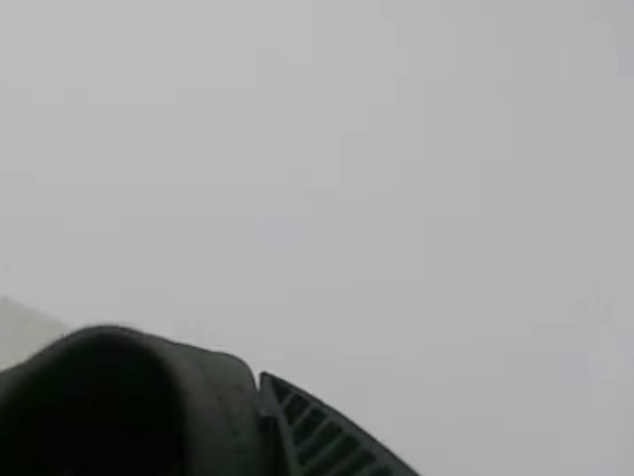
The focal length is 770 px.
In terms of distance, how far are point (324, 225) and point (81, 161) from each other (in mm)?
185

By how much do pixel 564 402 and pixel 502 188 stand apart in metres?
0.185

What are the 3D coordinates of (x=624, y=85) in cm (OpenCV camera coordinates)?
(25.6, -12.7, 65.6)

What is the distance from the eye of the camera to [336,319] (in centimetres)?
59.8

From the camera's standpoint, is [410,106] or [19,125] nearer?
[19,125]

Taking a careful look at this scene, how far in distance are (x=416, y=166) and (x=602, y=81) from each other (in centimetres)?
17.8

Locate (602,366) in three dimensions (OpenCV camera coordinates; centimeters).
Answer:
(23.8, 10.7, 65.5)

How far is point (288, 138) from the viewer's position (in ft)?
1.941

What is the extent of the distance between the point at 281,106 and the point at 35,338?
247 mm

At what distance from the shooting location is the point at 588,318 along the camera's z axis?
2.139ft

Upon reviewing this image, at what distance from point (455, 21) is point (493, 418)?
320 millimetres

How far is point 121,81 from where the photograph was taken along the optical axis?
0.561 metres

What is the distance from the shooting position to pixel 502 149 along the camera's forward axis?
63.0 cm

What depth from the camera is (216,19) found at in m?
0.580

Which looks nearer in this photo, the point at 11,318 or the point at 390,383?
the point at 11,318

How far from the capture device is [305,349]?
59.2cm

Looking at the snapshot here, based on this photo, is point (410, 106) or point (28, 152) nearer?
point (28, 152)

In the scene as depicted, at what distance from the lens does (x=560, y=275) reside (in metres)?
0.645

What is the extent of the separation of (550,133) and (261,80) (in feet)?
0.793

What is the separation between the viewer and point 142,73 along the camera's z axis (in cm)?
56.5

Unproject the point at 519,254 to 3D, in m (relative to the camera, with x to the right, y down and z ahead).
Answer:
(0.165, 0.013, 0.635)
